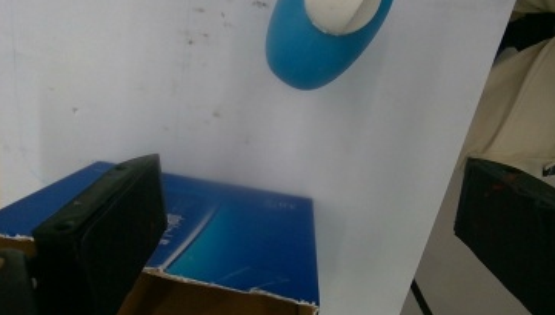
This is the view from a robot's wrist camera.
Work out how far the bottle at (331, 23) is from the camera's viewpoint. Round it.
Roughly 15 cm
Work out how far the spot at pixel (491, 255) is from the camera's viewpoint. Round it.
Roughly 8 cm
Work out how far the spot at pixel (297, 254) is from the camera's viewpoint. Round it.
Roughly 27 cm
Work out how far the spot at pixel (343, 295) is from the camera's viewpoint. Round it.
Roughly 42 cm
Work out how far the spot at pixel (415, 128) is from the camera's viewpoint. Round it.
Roughly 36 cm
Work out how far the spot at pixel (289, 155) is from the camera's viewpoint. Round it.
Roughly 37 cm
